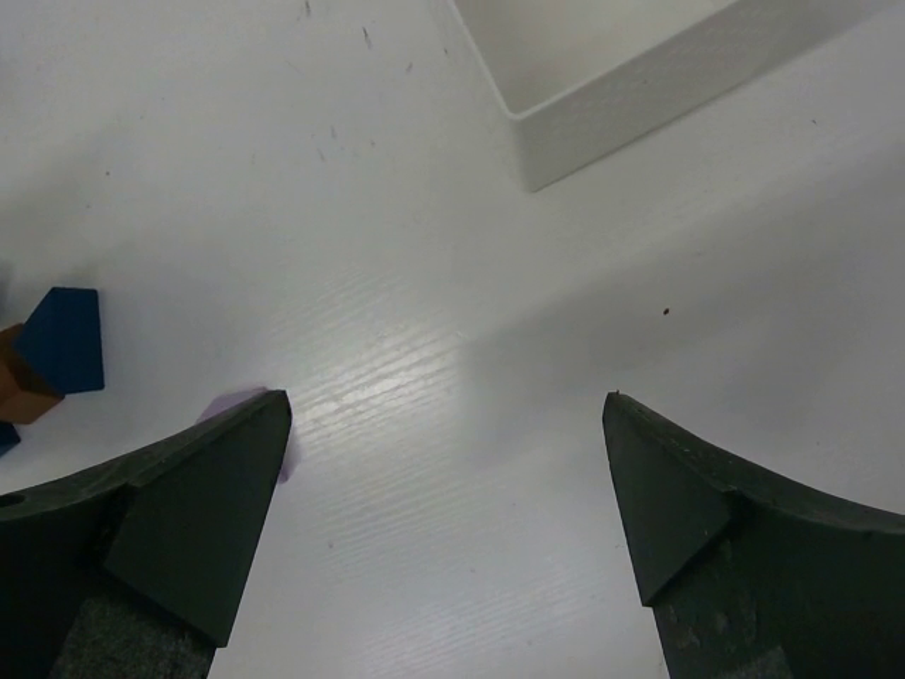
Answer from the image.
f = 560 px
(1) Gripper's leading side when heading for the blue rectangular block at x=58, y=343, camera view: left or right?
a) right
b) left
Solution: b
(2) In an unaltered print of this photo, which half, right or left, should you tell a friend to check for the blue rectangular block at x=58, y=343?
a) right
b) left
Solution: b
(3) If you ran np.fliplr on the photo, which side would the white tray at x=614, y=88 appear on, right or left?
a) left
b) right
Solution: a
